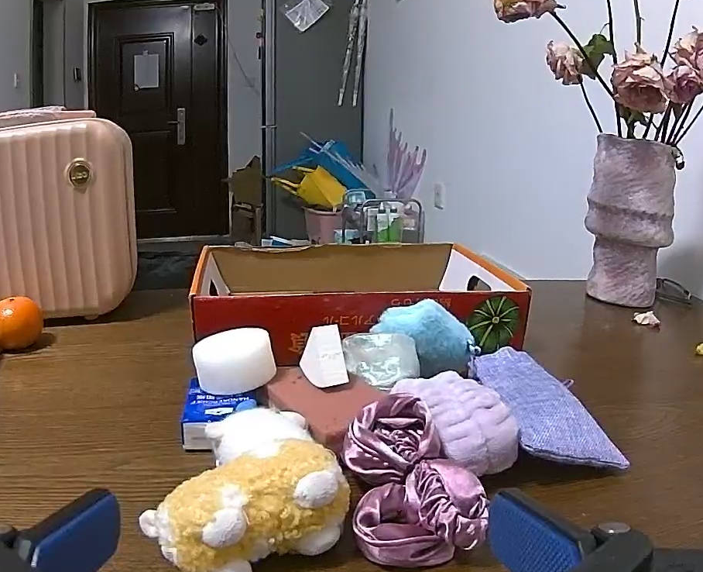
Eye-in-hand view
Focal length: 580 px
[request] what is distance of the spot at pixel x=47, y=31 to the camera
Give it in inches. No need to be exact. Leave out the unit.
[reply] 140
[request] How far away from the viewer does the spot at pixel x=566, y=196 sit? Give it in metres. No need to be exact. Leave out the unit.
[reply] 1.34
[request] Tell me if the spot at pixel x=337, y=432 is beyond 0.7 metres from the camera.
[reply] No
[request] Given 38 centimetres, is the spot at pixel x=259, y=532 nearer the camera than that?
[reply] Yes
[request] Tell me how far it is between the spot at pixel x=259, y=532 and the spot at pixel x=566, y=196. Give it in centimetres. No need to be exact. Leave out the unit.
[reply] 126
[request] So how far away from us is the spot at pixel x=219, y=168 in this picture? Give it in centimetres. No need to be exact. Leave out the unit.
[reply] 487
